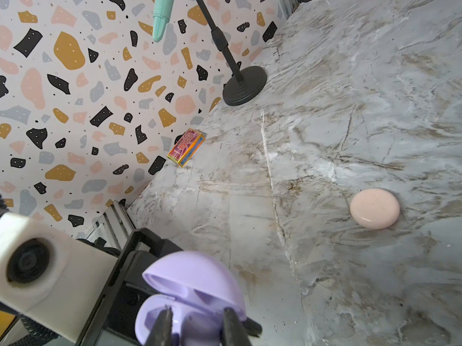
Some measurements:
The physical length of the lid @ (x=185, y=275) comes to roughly 1.6 in.
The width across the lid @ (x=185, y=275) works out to 0.8 in.
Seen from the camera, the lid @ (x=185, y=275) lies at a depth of 4.0 in.
